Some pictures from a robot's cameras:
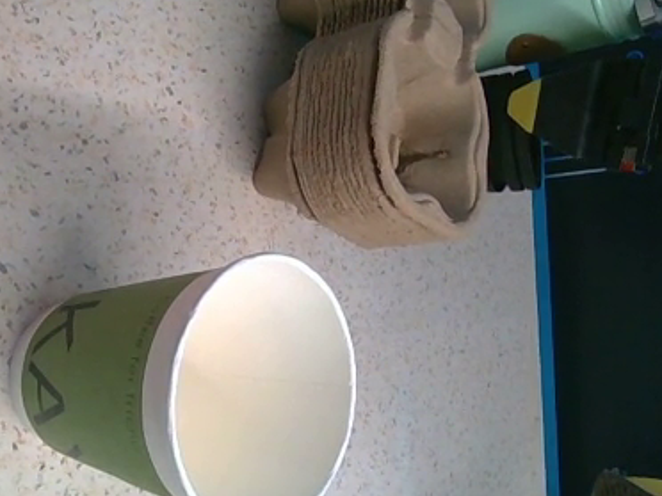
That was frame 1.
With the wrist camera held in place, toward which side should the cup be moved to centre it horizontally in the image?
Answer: Right.
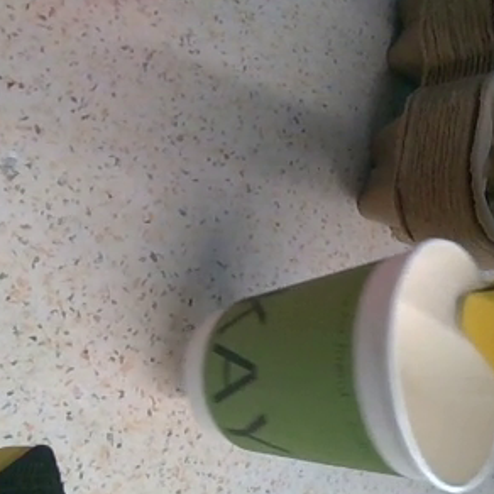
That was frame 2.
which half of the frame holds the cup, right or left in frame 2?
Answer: Right.
